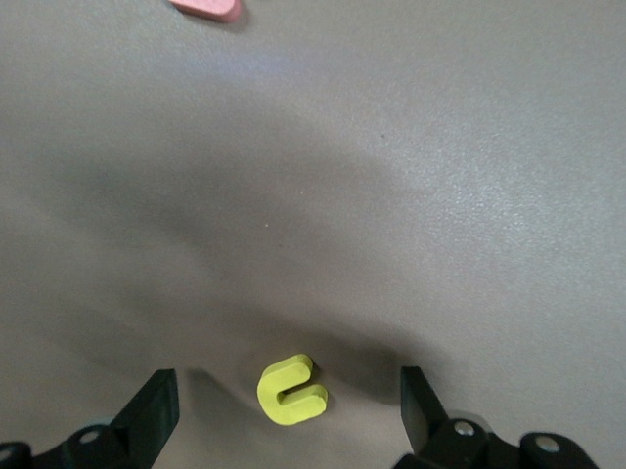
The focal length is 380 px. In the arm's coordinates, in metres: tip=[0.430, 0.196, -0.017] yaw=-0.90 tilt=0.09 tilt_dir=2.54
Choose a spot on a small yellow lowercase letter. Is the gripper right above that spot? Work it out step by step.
Small yellow lowercase letter: at (270, 392)
Where the gripper would land: (290, 373)
Error right in the picture: about -0.005 m
Error up in the picture: about 0.002 m
Picture right, in the arm's axes = (cos(yaw), sin(yaw)) = (cos(-0.90), sin(-0.90)) = (0.622, -0.783)
Picture up, in the arm's axes = (-sin(yaw), cos(yaw)) = (0.783, 0.622)
Move = error right * picture right + error up * picture up = -0.005 * (0.622, -0.783) + 0.002 * (0.783, 0.622) = (-0.002, 0.005) m
Target = tip + move = (0.430, 0.196) + (-0.002, 0.005) = (0.428, 0.201) m
Distance to move = sqrt((-0.002)^2 + 0.005^2) = 0.005 m
Lined up (within 0.02 m)? 0.005 < 0.02, so yes
